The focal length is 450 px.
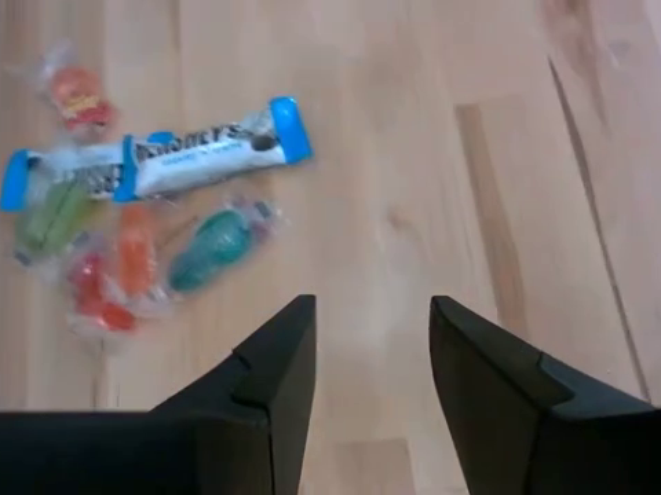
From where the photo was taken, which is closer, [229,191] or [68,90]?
[229,191]

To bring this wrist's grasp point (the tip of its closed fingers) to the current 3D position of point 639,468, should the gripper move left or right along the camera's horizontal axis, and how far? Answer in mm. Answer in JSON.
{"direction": "right", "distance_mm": 18}

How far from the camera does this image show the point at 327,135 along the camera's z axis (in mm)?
209

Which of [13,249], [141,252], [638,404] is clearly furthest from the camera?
[13,249]

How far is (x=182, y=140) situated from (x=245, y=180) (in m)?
0.033

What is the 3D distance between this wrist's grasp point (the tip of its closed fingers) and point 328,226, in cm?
9.6

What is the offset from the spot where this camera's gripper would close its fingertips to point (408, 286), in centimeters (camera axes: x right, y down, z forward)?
(1.9, -0.1, 7.7)

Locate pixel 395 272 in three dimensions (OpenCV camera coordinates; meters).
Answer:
(0.028, 0.011, 0.189)

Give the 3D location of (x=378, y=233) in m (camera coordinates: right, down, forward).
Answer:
(0.021, -0.006, 0.194)

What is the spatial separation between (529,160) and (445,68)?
0.188 feet

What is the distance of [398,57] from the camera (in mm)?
208

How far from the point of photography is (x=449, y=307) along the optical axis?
9.8 centimetres

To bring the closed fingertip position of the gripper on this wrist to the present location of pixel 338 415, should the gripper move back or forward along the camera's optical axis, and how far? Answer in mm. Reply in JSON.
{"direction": "forward", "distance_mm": 73}

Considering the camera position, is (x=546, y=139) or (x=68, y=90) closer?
(x=546, y=139)

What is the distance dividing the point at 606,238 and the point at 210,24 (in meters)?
0.217

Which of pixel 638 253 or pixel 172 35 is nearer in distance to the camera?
pixel 638 253

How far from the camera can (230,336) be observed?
0.200 meters

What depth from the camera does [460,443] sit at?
0.286ft

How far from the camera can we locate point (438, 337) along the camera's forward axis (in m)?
0.097

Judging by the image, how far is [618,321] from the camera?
166 mm

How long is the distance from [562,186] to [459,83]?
64mm

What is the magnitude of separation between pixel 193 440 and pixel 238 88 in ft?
0.708

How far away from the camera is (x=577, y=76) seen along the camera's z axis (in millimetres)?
188

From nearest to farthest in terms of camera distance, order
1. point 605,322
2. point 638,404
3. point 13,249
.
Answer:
point 638,404 < point 605,322 < point 13,249

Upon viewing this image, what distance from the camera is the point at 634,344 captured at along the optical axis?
0.534 ft

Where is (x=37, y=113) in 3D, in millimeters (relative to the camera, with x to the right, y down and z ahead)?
(-163, -75, 251)

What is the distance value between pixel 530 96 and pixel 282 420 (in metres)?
0.181
